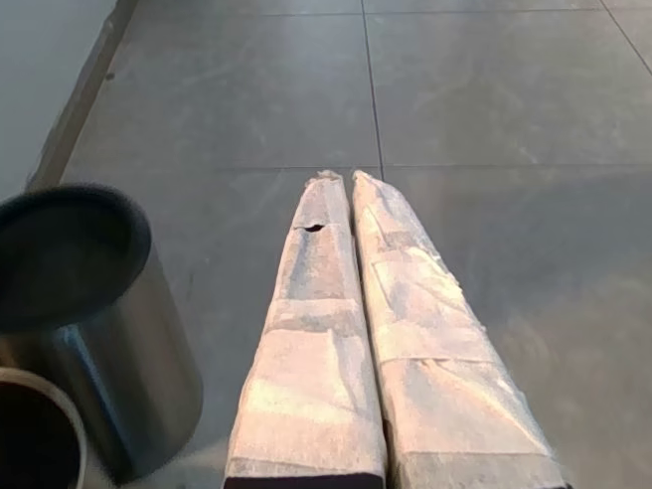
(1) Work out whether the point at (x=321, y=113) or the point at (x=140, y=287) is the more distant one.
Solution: the point at (x=321, y=113)
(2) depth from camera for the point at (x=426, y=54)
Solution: approx. 1.50 m
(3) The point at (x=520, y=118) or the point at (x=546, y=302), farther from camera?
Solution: the point at (x=520, y=118)
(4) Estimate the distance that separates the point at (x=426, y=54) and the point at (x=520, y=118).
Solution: approx. 0.30 m
